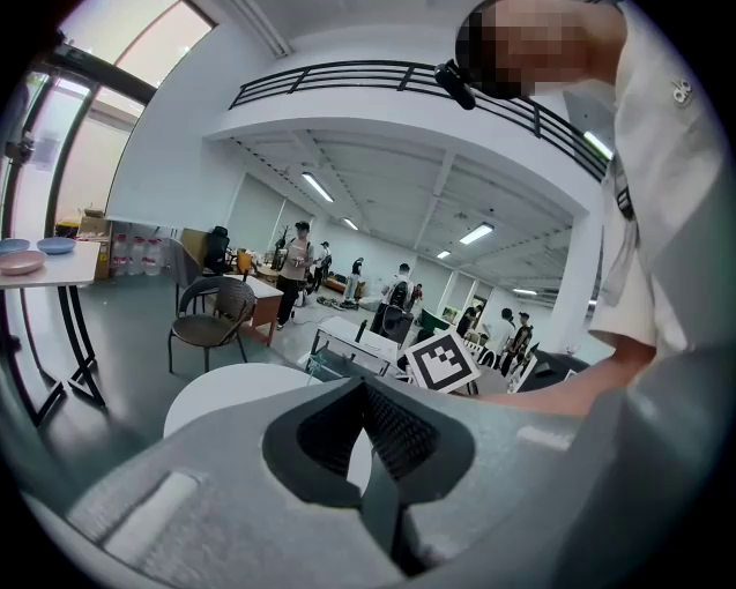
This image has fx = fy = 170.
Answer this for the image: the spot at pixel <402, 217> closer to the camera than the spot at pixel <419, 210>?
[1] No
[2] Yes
[1]
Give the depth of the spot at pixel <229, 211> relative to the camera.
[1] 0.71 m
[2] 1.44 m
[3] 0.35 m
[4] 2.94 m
[4]
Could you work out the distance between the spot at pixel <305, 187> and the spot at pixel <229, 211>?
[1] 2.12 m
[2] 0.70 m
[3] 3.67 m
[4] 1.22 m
[1]
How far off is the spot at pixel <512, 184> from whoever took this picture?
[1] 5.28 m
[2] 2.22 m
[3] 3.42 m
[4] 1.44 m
[4]
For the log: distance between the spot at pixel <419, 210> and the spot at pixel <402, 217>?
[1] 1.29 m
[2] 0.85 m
[2]
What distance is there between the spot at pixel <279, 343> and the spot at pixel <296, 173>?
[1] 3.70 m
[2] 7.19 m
[1]
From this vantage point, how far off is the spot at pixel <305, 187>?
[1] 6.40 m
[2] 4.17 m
[2]
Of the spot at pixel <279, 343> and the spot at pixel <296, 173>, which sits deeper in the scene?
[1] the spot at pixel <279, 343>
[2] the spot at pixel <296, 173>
[2]
